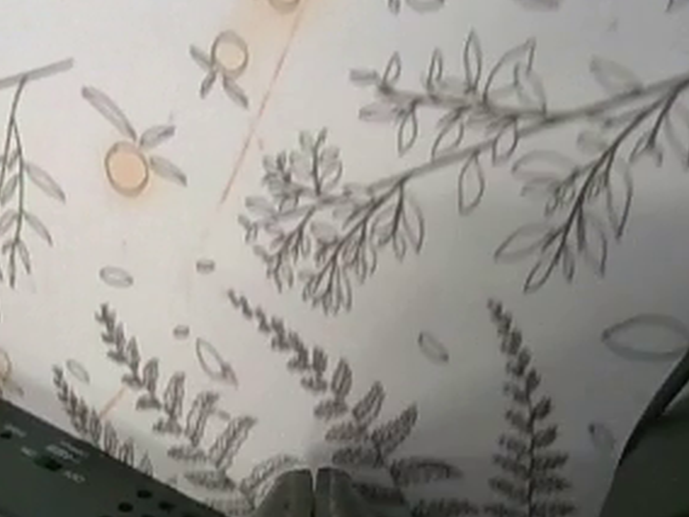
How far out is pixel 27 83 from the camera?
15.8 centimetres

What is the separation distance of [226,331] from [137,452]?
35 millimetres

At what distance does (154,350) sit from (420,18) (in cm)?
7.2

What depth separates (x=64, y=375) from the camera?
0.567 feet

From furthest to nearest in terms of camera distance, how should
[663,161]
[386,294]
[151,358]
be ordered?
[151,358]
[386,294]
[663,161]

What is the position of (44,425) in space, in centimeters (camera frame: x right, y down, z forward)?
(-5.7, 3.2, 17.7)

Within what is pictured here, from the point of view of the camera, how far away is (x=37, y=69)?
0.512ft

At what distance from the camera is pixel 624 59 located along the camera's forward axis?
11.2cm

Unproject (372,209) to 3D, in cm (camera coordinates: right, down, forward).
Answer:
(0.4, -0.6, 13.3)

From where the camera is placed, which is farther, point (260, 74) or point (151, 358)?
point (151, 358)

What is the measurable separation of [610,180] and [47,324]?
0.104 metres

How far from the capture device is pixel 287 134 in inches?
5.36

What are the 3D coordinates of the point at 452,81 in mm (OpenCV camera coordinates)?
(13, -22, 122)

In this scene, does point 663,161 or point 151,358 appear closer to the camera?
point 663,161

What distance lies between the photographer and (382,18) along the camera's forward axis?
125 millimetres

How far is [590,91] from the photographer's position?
4.50 inches

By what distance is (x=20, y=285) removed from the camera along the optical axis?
0.565 ft

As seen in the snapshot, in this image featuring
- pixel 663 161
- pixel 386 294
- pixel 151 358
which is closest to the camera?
pixel 663 161

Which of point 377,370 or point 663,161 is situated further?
point 377,370

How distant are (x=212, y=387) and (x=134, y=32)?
0.056 meters

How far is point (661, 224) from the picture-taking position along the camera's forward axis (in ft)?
0.374

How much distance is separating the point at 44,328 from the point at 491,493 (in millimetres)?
87
